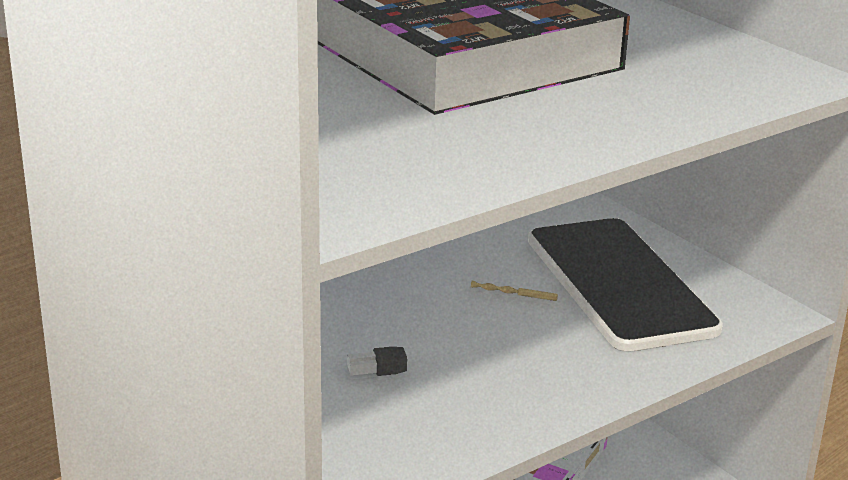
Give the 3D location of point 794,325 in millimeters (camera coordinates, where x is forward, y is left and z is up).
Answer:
(832, -223, -51)

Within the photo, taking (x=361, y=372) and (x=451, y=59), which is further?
(x=361, y=372)

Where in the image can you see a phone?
(623, 285)

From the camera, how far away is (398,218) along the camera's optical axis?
609 millimetres

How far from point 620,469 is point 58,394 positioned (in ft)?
1.247

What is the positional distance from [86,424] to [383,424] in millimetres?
228

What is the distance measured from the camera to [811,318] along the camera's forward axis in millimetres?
840

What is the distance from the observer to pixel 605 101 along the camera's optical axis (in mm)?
734

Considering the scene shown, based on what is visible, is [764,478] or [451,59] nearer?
[451,59]

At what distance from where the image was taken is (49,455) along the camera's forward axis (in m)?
2.212

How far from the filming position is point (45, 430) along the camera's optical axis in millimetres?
2270

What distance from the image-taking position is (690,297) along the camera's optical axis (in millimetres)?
842

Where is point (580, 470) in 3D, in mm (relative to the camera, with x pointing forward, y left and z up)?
(933, -106, -156)

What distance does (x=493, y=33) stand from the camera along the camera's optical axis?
2.387 feet

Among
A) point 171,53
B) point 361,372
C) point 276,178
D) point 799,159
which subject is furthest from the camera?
point 799,159

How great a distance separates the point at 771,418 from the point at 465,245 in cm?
22.9

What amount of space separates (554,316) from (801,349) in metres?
0.162

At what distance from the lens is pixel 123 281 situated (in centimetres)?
73.9
